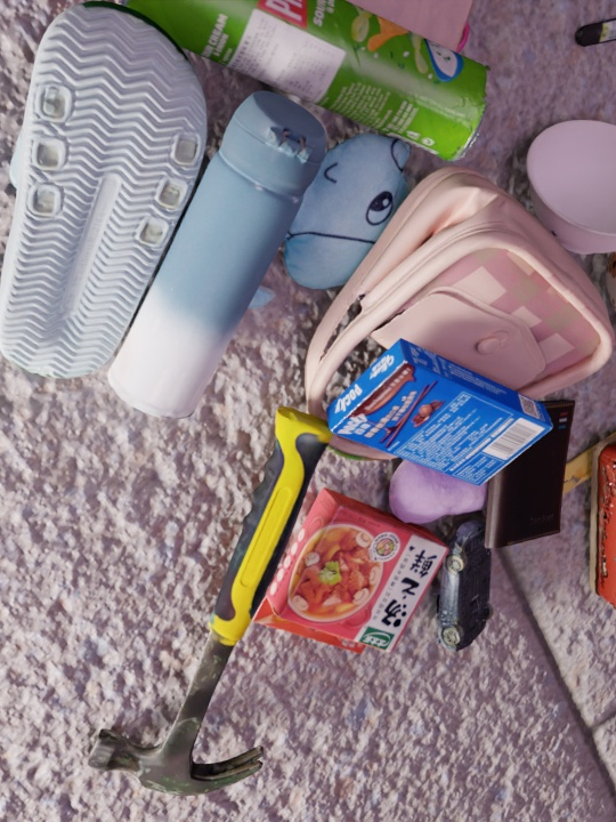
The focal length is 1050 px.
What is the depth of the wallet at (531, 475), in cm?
89.0
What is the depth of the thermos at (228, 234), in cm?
68.0
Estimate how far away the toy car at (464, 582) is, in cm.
90.2
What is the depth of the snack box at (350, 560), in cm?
85.3
